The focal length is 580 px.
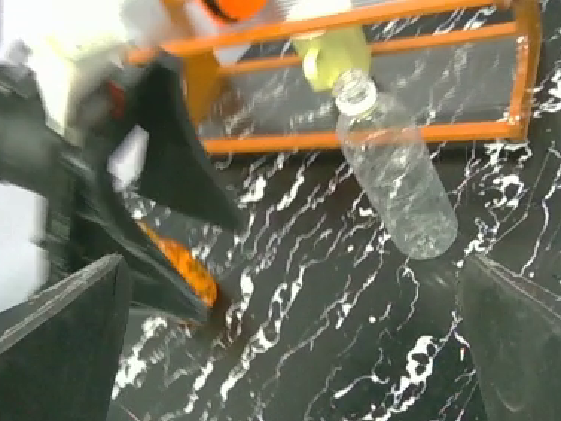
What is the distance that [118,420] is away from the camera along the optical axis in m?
0.61

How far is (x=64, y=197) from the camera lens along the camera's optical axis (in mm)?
293

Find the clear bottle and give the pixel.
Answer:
(399, 180)

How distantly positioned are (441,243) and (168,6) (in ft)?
1.73

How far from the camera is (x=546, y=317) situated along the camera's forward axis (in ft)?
0.32

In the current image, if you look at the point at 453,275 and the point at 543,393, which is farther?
the point at 453,275

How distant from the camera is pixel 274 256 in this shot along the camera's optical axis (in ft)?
2.15

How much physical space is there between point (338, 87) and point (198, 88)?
463 mm

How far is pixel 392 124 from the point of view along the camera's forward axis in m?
0.46

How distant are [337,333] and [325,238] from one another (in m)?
0.12

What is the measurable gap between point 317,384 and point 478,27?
0.47 m

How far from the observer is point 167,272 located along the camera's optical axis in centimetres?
31.9

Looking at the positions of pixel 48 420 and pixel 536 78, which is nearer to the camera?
pixel 48 420

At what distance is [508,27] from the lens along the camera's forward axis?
2.238 feet

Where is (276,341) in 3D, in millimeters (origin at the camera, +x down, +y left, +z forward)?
(129, 4, 581)

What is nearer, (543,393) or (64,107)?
(543,393)

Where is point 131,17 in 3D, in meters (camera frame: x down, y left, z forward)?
(-0.085, 0.065, 0.254)

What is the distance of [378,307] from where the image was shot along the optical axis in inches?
21.74
